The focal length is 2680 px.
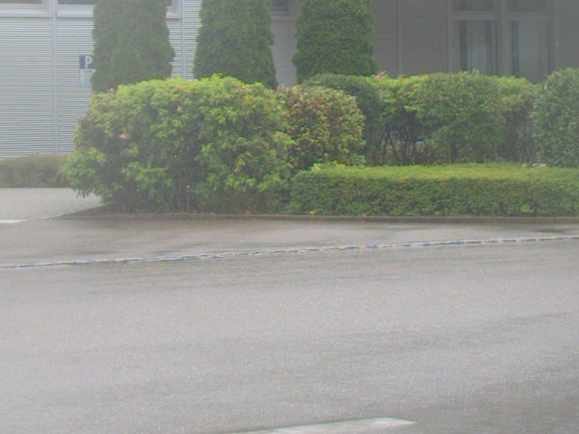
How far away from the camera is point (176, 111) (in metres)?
29.6

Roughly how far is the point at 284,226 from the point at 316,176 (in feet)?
10.5

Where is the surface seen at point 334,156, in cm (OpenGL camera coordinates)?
(52, 68, -3065)

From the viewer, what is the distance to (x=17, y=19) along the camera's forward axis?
126ft

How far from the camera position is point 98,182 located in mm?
35803

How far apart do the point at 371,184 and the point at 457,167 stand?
4.48 feet

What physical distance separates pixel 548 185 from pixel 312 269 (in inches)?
291

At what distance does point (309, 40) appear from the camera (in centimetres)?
4195

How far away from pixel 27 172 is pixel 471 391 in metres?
24.1

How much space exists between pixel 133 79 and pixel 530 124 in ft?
18.8

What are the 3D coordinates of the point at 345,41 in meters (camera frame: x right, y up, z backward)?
(0.81, 2.52, -38.93)

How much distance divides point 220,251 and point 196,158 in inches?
195

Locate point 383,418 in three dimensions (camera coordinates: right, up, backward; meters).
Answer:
(0.41, -0.88, -11.89)

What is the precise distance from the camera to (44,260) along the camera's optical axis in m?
23.5

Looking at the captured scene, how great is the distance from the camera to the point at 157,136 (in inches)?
1161

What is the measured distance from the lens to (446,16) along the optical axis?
4380 centimetres

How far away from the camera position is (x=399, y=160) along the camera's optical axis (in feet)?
113

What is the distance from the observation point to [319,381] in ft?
43.6
